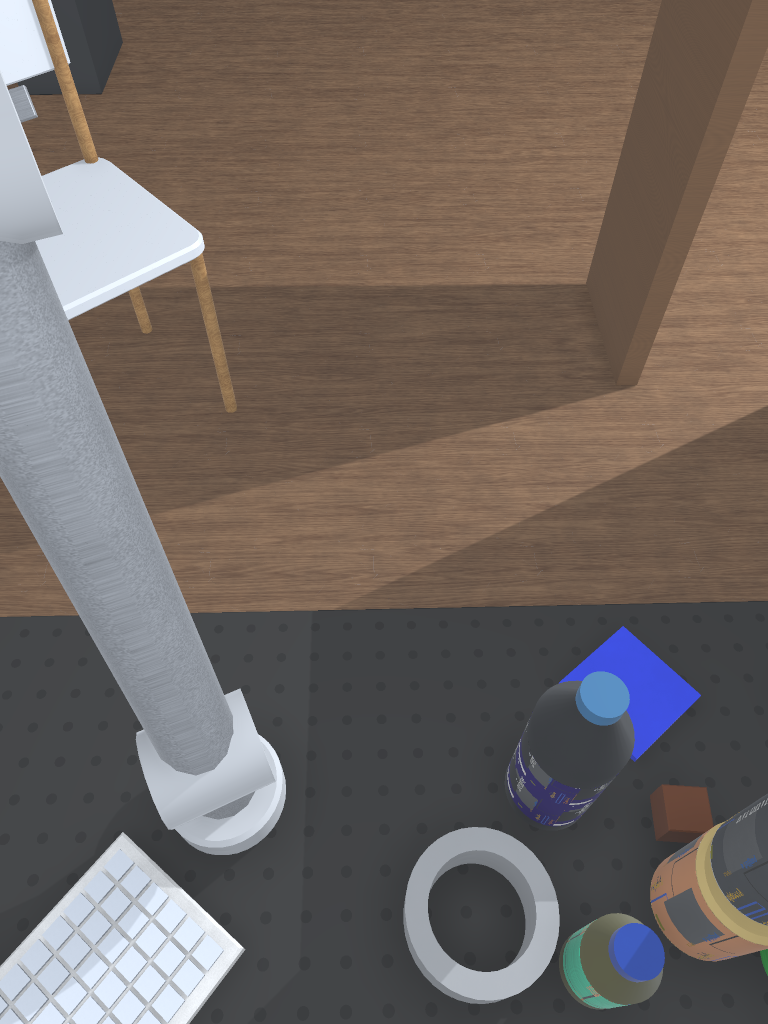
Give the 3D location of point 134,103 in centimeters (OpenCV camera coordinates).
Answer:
(-89.2, -146.1, 265.9)

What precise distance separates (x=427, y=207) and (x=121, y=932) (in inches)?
85.22

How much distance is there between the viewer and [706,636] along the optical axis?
2.288ft

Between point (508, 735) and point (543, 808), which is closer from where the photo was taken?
point (543, 808)

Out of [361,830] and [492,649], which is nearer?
[361,830]

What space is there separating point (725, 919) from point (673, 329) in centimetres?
175.4

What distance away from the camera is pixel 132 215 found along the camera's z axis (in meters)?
1.46

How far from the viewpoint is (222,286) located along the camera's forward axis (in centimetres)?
205.8

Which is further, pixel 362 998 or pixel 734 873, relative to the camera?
pixel 362 998

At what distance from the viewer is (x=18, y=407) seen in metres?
0.30

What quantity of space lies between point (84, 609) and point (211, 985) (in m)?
0.31

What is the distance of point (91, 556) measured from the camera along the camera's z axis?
0.36 m

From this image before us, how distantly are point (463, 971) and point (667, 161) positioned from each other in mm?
1511

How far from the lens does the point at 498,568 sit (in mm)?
1527

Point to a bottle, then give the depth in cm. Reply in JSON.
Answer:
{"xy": [570, 750], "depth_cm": 47.9}

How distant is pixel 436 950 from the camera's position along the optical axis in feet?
1.66

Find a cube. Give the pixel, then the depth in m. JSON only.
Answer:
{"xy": [680, 813], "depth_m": 0.571}

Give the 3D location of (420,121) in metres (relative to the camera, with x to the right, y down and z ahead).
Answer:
(0.127, -1.361, 2.590)

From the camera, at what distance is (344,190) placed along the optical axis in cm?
233.7
